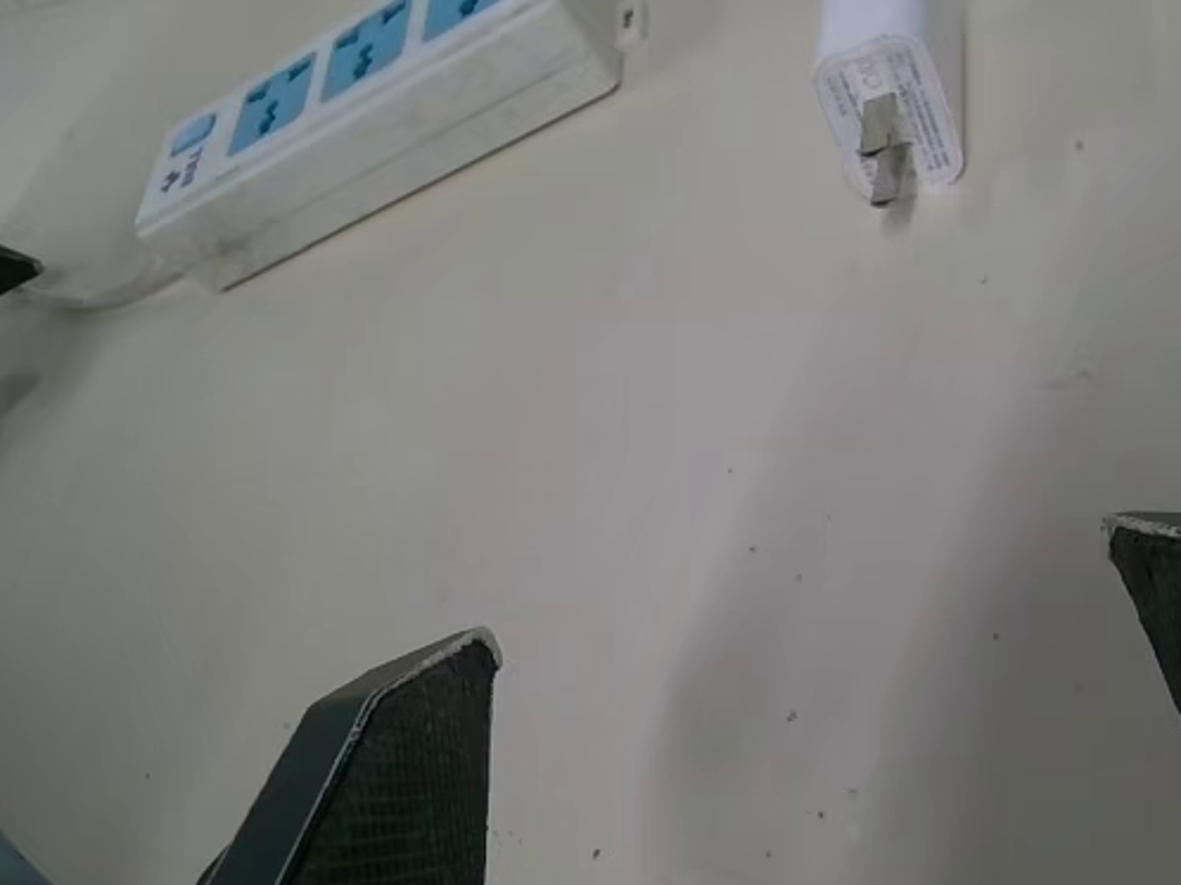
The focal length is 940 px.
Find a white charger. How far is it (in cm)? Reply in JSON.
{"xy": [888, 77], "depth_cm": 16.5}
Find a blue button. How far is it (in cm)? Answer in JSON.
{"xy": [198, 126], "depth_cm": 28.9}
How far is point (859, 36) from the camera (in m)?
0.161
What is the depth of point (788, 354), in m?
0.182
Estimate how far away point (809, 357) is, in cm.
17.9
